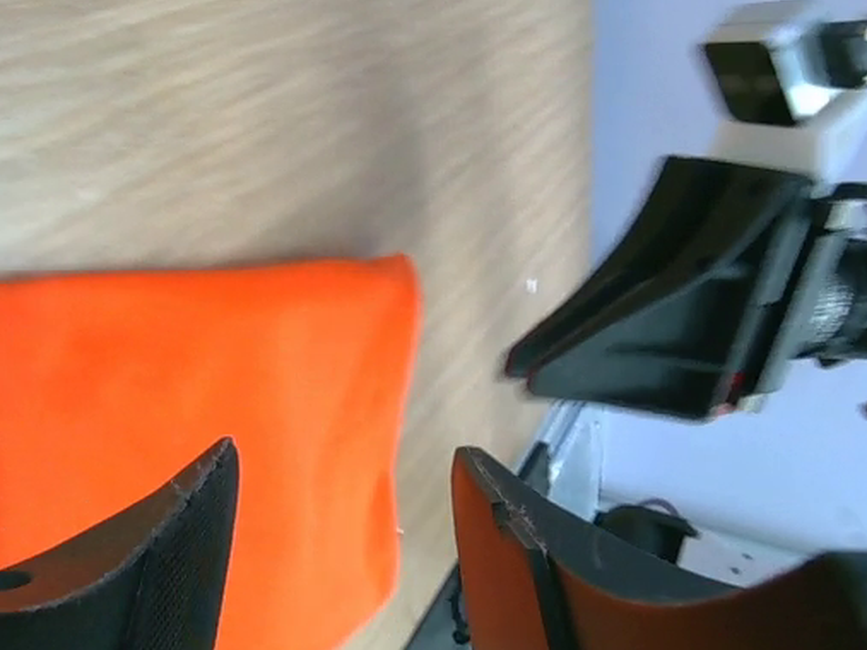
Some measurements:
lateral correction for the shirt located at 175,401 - Left.
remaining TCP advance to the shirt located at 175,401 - 5.3 centimetres.
